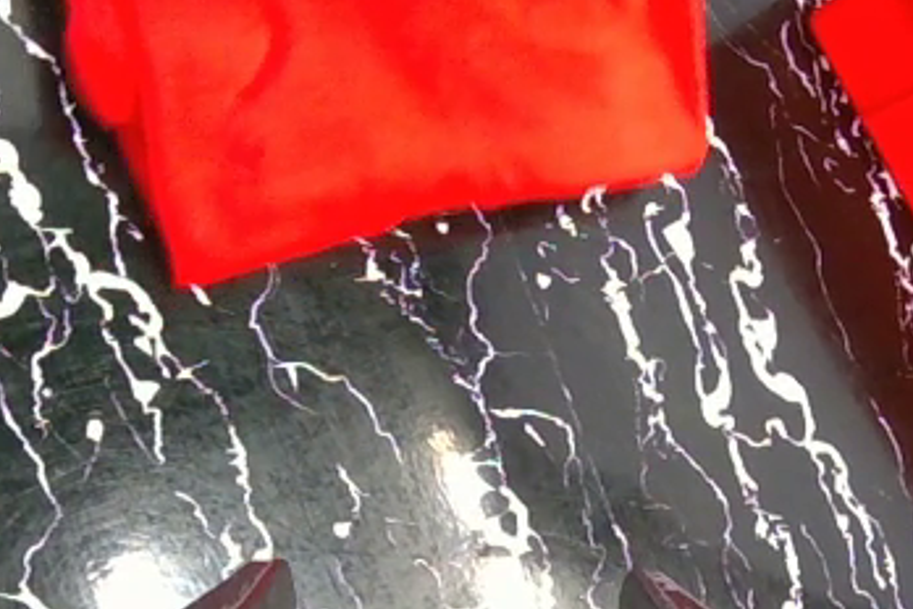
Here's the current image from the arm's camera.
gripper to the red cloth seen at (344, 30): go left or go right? Left
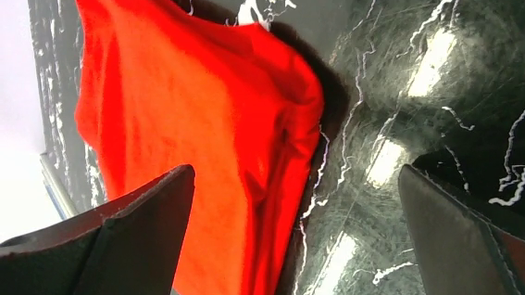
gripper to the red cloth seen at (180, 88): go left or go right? Left
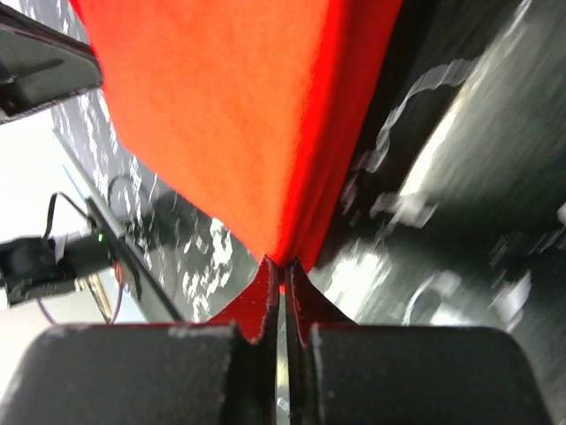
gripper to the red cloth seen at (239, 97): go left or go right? Left
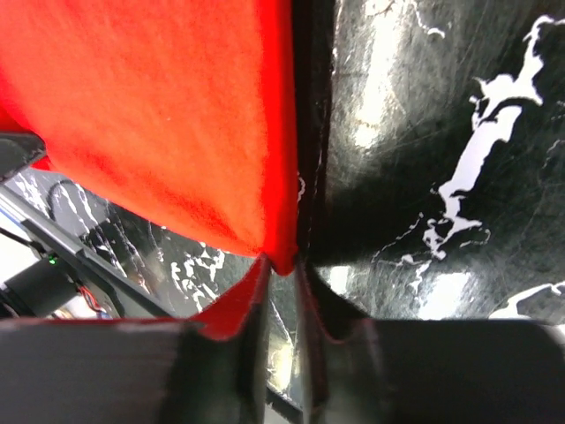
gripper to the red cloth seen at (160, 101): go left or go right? Left
